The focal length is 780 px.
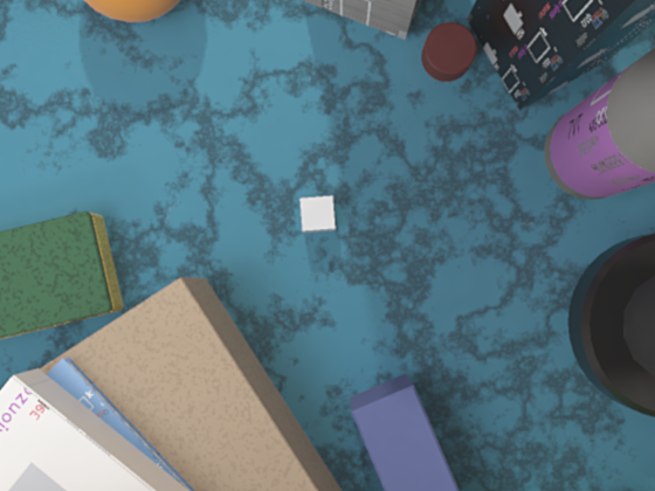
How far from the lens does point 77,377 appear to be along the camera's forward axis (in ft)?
1.368

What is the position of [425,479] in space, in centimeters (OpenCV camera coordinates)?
(5.6, 13.4, 44.1)

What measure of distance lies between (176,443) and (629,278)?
11.18 inches

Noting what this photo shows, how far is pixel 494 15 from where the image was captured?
0.464 meters

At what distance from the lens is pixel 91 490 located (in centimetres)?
38.2

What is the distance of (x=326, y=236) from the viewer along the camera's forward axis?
0.508 m

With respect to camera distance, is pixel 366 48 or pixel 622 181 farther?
pixel 366 48

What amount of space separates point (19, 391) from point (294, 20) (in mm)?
289

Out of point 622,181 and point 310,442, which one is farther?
point 310,442

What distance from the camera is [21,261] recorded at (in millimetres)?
479

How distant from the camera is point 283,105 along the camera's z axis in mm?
513

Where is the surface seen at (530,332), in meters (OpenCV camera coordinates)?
(0.132, 0.057, 0.503)

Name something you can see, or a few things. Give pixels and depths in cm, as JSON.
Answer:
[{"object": "cylinder", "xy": [448, 52], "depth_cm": 49.1}, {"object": "sponge", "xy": [32, 278], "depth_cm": 47.9}, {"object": "block", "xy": [317, 214], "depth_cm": 48.8}]

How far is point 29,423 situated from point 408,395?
204 millimetres

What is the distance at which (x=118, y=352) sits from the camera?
0.426 m

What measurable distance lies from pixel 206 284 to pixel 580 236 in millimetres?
244

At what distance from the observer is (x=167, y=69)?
20.28 inches
